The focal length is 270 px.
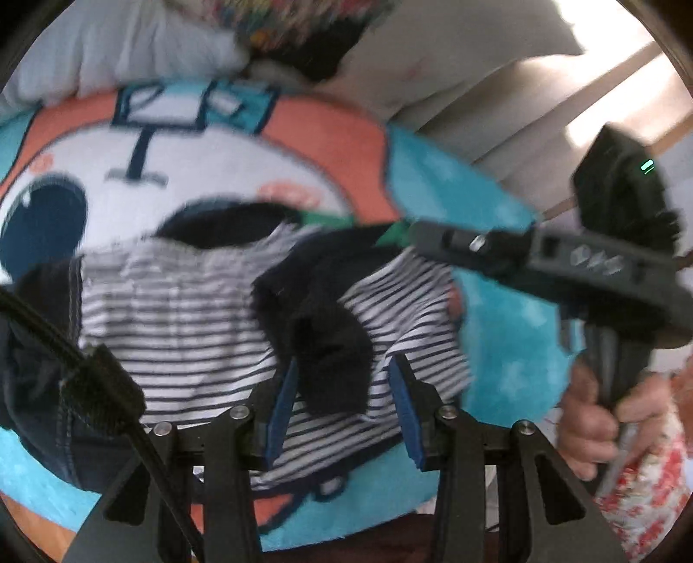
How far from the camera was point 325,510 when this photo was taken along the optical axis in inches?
4.93

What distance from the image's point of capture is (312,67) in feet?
0.59

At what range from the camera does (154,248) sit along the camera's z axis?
112mm

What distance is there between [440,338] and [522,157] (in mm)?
420

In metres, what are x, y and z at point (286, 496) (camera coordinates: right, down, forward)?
(-0.035, 0.121, 0.119)

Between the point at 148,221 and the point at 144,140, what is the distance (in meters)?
0.08

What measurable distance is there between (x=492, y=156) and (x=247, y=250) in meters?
0.43

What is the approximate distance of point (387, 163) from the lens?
254 mm

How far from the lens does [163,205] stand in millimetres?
141

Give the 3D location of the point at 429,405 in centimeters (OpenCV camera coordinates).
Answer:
(2.9, 3.9, 8.1)

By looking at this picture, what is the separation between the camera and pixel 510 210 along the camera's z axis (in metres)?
0.40

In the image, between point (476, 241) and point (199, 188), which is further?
point (199, 188)

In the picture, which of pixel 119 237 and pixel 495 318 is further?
pixel 495 318

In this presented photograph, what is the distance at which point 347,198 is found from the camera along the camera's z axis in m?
0.21

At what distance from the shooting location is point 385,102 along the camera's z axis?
0.826ft

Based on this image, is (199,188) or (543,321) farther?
(543,321)

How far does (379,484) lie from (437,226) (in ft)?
0.56

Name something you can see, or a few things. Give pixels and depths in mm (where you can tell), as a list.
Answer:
- black cable (65, 354)
- cartoon blanket (497, 312): 270 mm
- pants (173, 325): 112 mm
